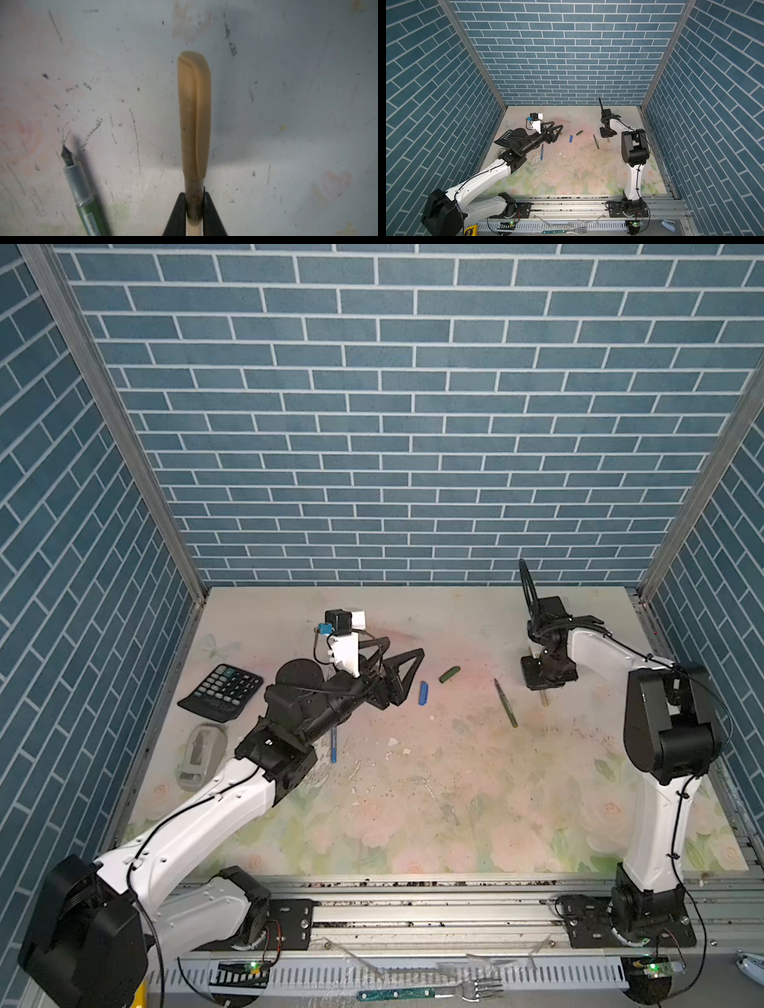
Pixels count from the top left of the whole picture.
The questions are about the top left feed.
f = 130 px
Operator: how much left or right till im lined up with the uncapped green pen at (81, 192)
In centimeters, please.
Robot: left by 8.2 centimeters
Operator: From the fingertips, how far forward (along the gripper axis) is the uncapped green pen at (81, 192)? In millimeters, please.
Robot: approx. 7 millimeters
